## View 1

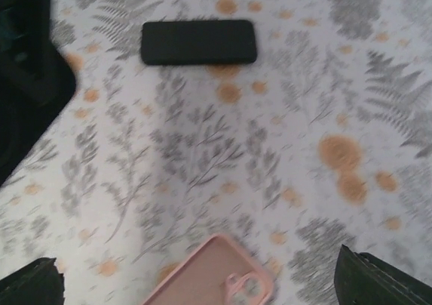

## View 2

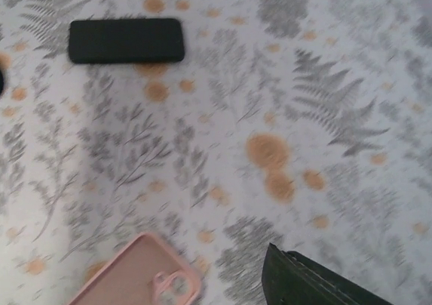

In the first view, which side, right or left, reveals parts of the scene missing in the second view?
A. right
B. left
B
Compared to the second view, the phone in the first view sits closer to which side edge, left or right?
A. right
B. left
A
